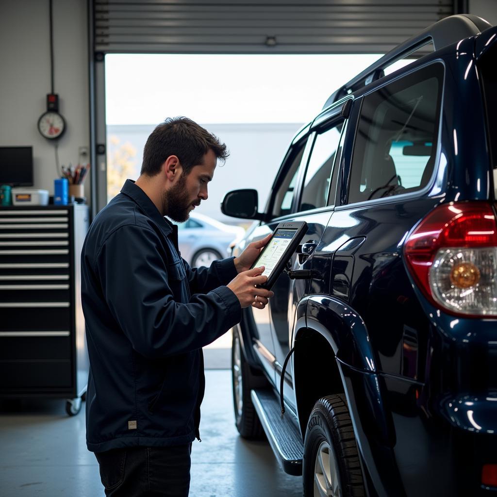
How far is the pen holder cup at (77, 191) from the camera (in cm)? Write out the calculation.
Opposite edges: (68, 191), (84, 191)
Physical size ≈ 12.3 cm
Size in pixels = 84 − 68 = 16 px
Focal length ≈ 580 px
Distance from the camera = focal length × physical size / size in pixels = 580 × 12.3 / 16 = 445.9 cm
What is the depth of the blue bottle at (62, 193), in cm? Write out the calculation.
Opposite edges: (61, 177), (61, 205)
Physical size ≈ 21.1 cm
Size in pixels = 205 − 177 = 28 px
Distance from the camera = focal length × physical size / size in pixels = 580 × 21.1 / 28 = 437.1 cm
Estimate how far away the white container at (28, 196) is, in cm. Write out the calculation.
Opposite edges: (11, 196), (49, 196)
Physical size ≈ 28.1 cm
Size in pixels = 49 − 11 = 38 px
Distance from the camera = focal length × physical size / size in pixels = 580 × 28.1 / 38 = 428.9 cm
